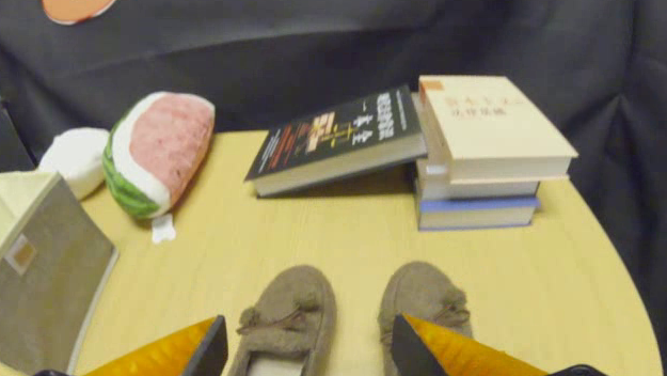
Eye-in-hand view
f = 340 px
Question: In this photo, does point [107, 206] lie less than 30 cm from the point the shot was taken from?
Answer: No

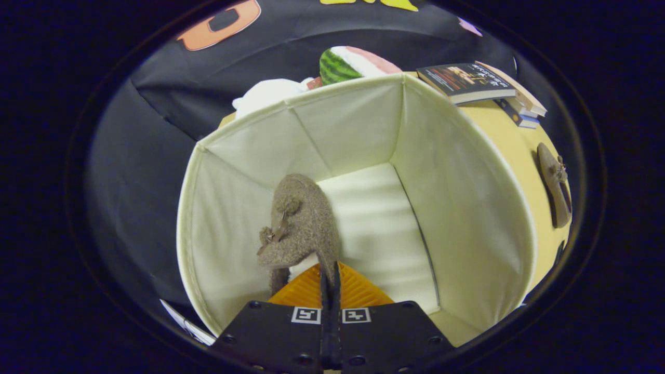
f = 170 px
Question: In this photo, does point [293, 138] lie less than 10 cm from the point the shot was taken from?
Answer: No

